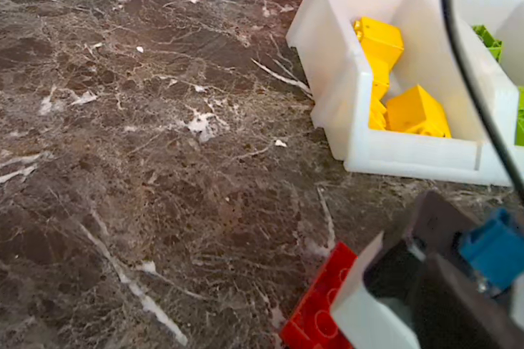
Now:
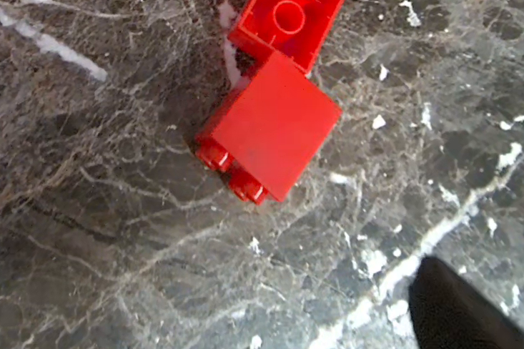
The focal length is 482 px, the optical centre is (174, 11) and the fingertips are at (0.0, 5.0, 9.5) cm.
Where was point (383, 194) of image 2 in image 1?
out of view
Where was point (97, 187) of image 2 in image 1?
out of view
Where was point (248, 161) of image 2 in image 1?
out of view
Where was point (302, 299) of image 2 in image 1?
out of view
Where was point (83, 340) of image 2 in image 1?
out of view
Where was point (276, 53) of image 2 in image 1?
[317, 347]
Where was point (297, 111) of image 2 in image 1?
out of view
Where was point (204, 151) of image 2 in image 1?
out of view
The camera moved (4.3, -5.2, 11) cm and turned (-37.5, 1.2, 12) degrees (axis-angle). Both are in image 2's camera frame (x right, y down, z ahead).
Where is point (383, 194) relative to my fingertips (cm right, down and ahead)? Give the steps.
Match in image 1: out of view, so can't triangulate
Estimated depth ≈ 19.7 cm
Right of the camera ≈ 8.6 cm
Down from the camera ≈ 7.0 cm
From the fingertips = (right, down, depth) - fingertips = (8.6, 7.0, 19.7) - (0.0, 5.0, 9.5) = (8.6, 2.0, 10.2) cm
Between the fingers? no
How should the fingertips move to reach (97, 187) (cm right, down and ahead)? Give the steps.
Match in image 1: out of view, so can't triangulate
Estimated depth ≈ 18.3 cm
Right of the camera ≈ -2.9 cm
Down from the camera ≈ 6.3 cm
From the fingertips = (right, down, depth) - fingertips = (-2.9, 6.3, 18.3) - (0.0, 5.0, 9.5) = (-2.9, 1.3, 8.8) cm
Between the fingers? no
